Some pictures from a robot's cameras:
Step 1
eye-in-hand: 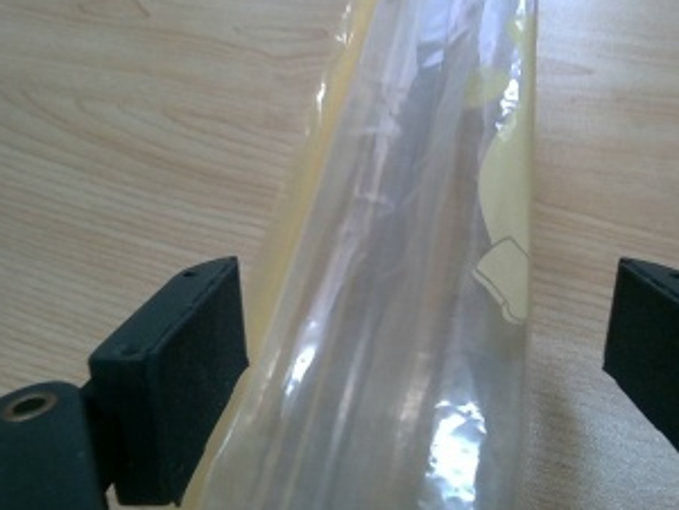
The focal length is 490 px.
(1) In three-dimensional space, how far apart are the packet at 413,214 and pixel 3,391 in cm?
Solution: 11.4 cm
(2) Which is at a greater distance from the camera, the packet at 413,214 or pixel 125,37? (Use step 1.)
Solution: pixel 125,37
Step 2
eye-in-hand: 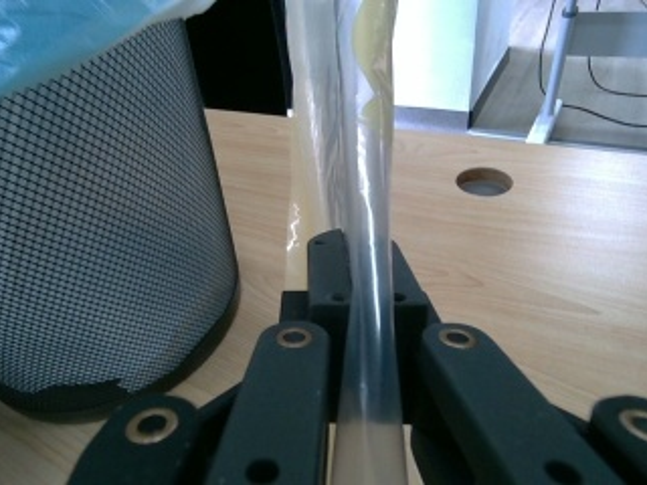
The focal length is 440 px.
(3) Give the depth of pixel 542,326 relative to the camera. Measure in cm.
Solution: 28.0 cm
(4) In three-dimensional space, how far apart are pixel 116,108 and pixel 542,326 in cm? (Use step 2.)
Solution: 27.0 cm
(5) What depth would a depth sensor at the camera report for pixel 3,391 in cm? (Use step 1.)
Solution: 12.8 cm
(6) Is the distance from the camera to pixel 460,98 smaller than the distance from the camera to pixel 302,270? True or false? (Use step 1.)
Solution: false
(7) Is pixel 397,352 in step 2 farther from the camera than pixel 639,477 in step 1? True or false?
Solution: false
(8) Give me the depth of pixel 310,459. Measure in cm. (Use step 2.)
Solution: 4.9 cm
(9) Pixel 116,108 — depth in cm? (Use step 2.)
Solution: 18.6 cm
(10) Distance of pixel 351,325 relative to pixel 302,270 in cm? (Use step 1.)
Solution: 2.2 cm
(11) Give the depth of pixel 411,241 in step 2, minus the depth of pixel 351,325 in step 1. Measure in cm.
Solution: 23.5 cm
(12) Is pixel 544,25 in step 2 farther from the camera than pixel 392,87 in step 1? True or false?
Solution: true
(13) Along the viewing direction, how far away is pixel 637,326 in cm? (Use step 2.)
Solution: 27.3 cm
